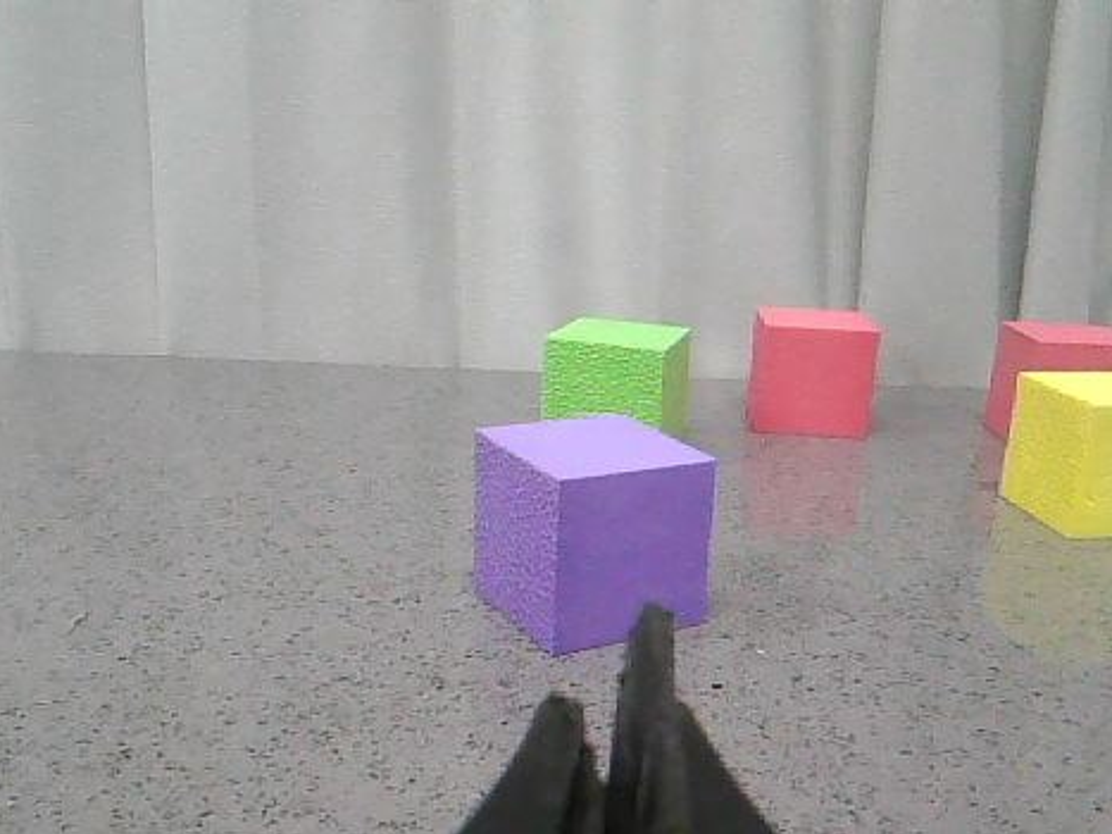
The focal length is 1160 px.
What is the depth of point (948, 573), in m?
0.459
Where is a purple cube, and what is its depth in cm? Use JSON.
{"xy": [594, 506], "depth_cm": 35.9}
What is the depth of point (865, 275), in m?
0.748
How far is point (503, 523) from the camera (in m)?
0.387
